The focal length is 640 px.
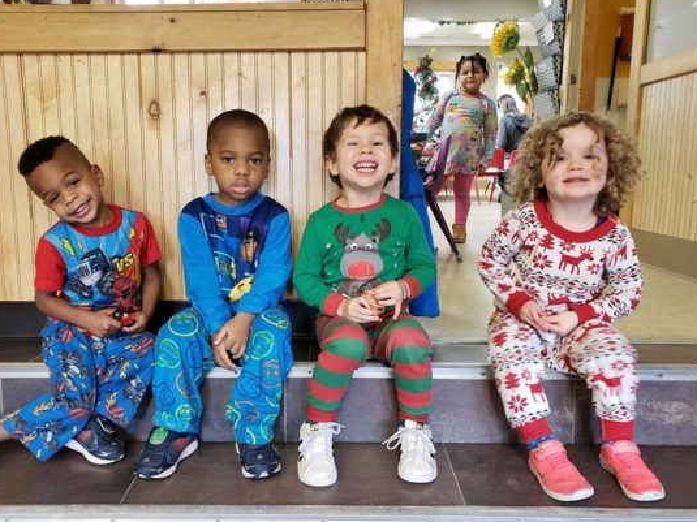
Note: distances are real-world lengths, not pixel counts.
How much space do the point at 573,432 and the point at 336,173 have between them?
0.88 meters

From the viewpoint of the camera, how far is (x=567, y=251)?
154 centimetres

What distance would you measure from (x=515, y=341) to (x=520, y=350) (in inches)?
1.1

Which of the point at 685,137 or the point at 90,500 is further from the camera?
the point at 685,137

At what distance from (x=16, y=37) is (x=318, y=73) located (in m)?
0.83

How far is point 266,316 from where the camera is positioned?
1.53 metres

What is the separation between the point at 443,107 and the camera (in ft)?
13.3

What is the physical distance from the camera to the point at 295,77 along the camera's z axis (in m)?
1.77

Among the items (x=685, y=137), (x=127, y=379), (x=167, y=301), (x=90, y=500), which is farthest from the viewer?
(x=685, y=137)

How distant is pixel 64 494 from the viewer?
4.38 ft

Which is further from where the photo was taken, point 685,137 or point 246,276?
point 685,137

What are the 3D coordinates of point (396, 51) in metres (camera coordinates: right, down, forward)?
(0.13, -0.56, 1.72)

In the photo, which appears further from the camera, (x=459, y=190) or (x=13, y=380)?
(x=459, y=190)

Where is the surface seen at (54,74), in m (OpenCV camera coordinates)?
(-0.82, -0.52, 1.76)

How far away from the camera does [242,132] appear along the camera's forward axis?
62.7 inches

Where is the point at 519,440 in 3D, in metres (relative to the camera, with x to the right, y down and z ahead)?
(0.43, 0.45, 1.60)

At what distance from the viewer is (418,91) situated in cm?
918

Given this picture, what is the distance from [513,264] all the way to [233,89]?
0.90m

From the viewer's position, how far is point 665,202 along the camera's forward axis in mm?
3026

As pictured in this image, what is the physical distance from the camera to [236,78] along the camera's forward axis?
177cm

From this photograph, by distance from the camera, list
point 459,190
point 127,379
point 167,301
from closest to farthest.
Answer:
point 127,379 < point 167,301 < point 459,190

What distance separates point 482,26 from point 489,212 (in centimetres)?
447

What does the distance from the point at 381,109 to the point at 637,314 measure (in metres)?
1.18
